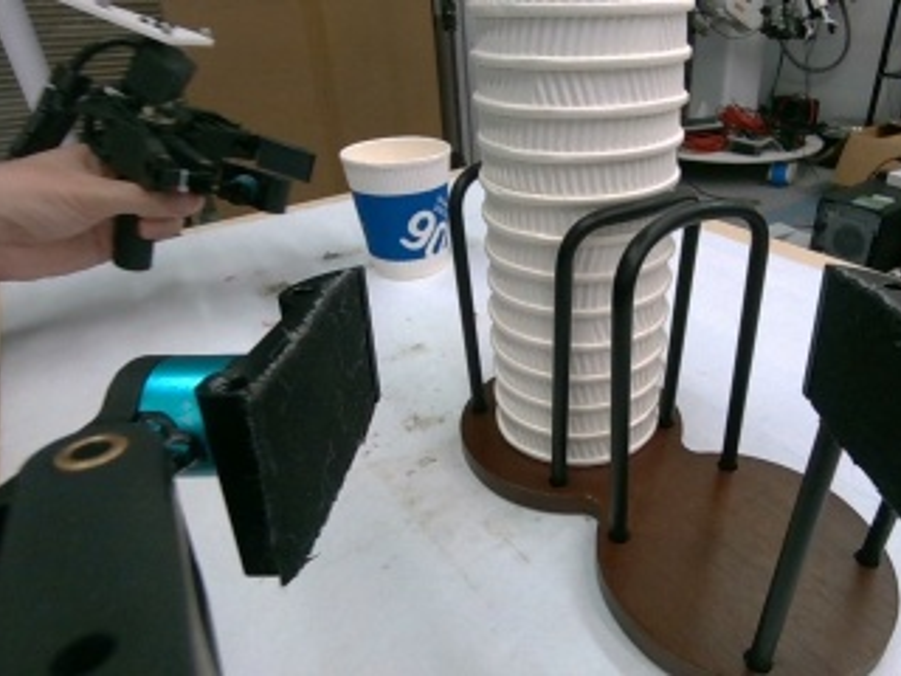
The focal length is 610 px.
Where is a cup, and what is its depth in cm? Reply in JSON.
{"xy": [395, 167], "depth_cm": 41.7}
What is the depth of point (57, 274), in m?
0.389
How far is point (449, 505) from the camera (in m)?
0.265
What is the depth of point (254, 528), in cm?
7.6
